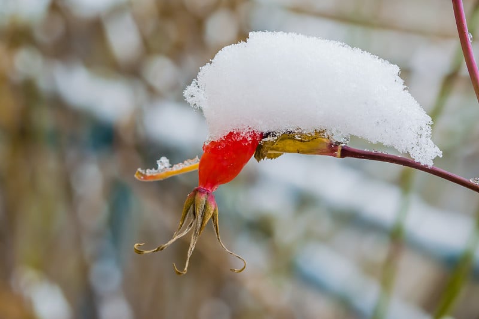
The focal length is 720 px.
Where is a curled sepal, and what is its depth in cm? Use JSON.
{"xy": [195, 222], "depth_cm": 16.5}
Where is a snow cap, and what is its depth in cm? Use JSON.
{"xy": [310, 93], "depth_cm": 14.6}
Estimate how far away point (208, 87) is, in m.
0.155
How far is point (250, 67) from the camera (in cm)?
15.0
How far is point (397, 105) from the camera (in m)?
0.144
